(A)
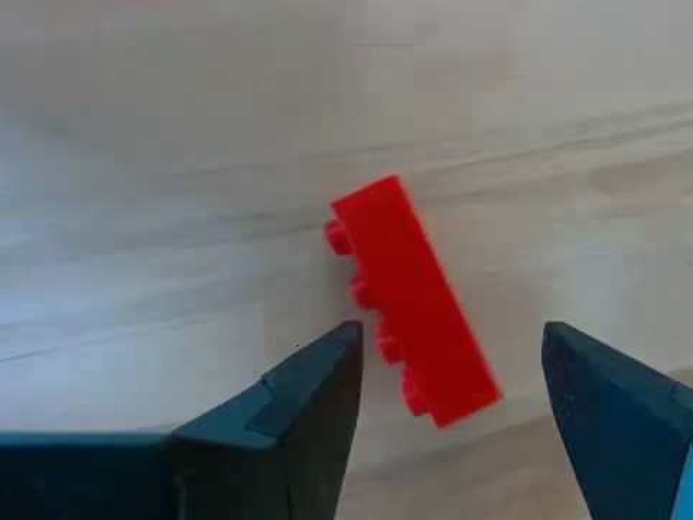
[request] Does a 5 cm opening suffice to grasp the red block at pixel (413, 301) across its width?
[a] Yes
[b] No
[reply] a
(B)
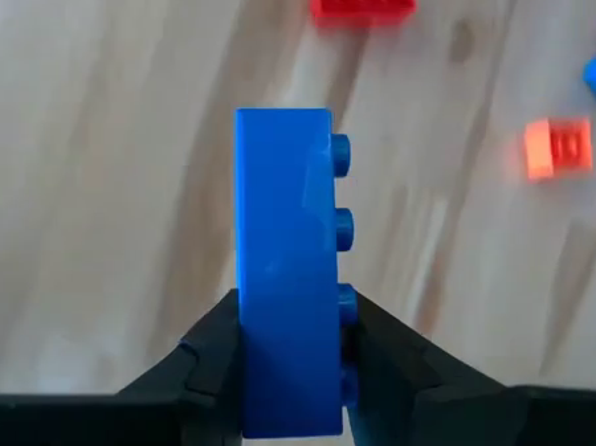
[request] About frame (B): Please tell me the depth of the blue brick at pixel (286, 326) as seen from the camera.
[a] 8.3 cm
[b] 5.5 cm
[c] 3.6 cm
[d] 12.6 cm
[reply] a
